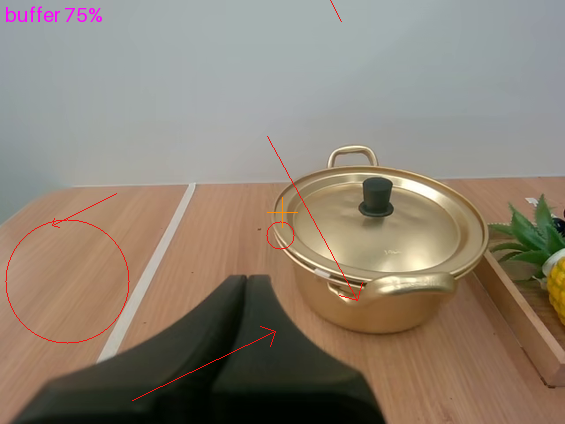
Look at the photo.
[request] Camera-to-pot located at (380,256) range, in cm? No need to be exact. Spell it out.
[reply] Twenty-four centimetres
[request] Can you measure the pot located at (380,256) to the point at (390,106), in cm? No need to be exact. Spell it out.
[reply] Twenty-seven centimetres
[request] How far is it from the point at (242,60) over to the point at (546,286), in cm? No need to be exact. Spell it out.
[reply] Thirty-eight centimetres
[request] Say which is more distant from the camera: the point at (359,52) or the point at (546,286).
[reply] The point at (359,52)
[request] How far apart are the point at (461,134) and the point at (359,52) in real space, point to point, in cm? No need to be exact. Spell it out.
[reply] Eighteen centimetres
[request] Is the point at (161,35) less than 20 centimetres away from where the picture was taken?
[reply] No
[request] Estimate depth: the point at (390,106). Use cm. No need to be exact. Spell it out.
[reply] Forty-four centimetres
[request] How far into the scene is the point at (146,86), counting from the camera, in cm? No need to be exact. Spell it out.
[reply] Forty-three centimetres
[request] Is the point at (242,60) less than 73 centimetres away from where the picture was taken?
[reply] Yes
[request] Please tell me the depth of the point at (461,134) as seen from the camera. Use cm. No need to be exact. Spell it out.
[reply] Forty-five centimetres
